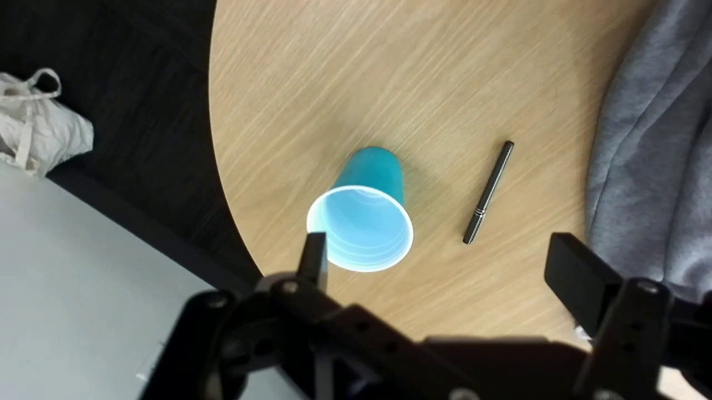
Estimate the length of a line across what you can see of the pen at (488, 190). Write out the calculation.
Actual size: about 13.2 cm
Edges: (466, 244), (510, 140)
Size in the image = sqrt((510 - 466)^2 + (244 - 140)^2) = 113 px
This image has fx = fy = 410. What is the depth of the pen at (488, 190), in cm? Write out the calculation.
Distance from the camera = focal length * actual size / size in the image = 410 * 13.2 / 113 = 47.9 cm
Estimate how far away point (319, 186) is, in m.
0.49
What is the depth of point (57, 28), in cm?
121.0
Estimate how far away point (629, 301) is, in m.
0.11
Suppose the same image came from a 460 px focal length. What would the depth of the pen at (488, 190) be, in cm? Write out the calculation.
Distance from the camera = focal length * actual size / size in the image = 460 * 13.2 / 113 = 53.7 cm
